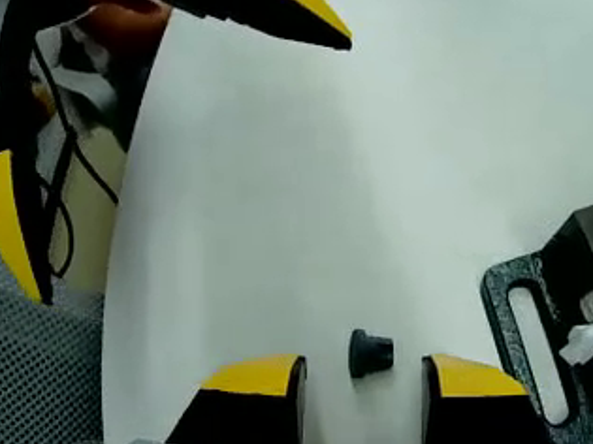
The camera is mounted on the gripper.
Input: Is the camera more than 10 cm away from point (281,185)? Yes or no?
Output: yes
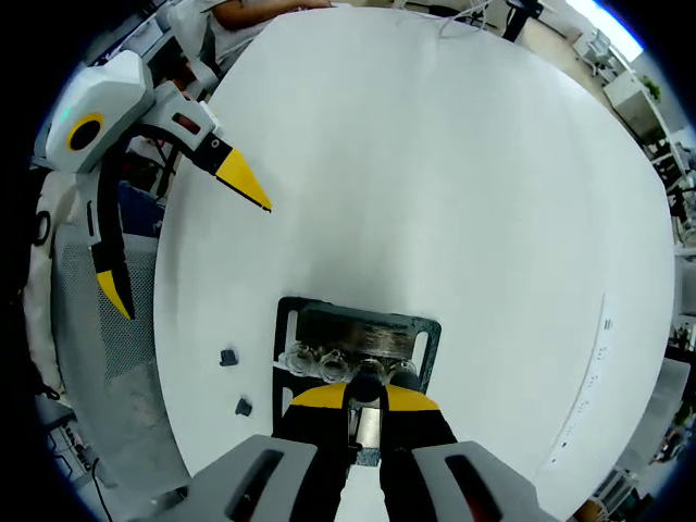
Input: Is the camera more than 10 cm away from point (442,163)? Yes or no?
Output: yes
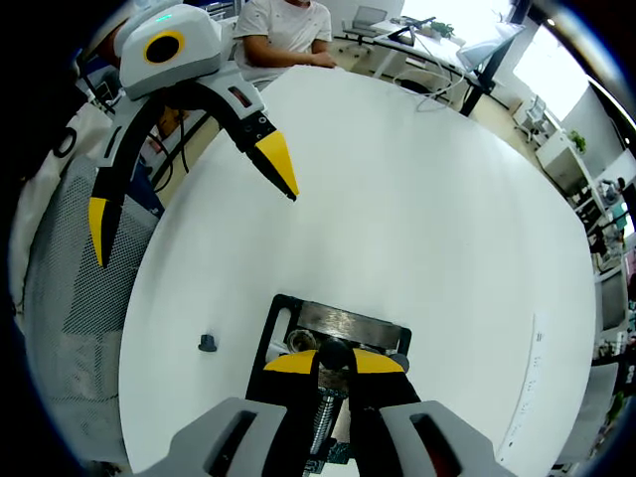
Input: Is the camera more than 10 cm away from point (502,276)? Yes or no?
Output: yes
